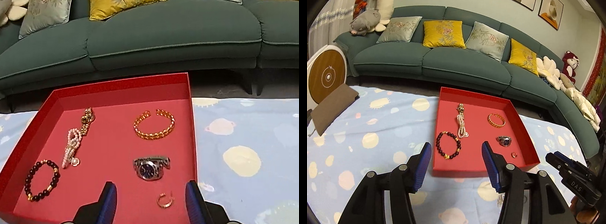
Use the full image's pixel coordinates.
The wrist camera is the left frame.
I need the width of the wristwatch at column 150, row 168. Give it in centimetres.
2.7cm

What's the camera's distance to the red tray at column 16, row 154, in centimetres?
25.9cm

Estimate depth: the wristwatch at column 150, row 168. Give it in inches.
9.5in

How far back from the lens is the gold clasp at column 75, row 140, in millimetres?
307mm

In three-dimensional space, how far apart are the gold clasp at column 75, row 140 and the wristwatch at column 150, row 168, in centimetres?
13.0cm

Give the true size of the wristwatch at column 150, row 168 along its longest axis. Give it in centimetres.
4.0cm

